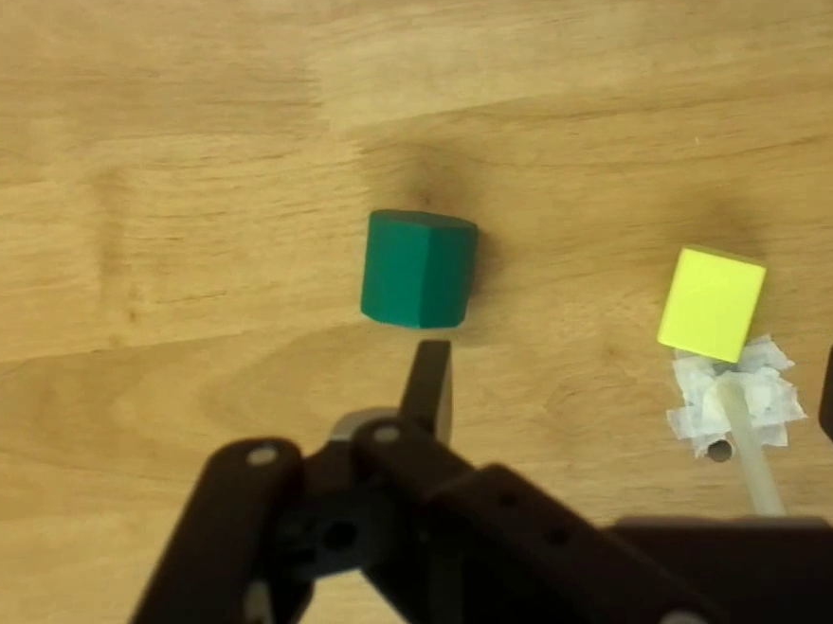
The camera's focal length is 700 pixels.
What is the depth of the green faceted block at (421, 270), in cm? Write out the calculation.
Physical size ≈ 4.0 cm
Opposite edges: (364, 265), (475, 275)
Apparent size = √((475 − 364)² + (275 − 265)²) = 111 px
Depth = focal length × physical size ÷ apparent size = 700 × 4.0 ÷ 111 = 25.2 cm
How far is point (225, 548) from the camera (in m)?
0.09
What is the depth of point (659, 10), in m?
0.25
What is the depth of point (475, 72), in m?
0.26
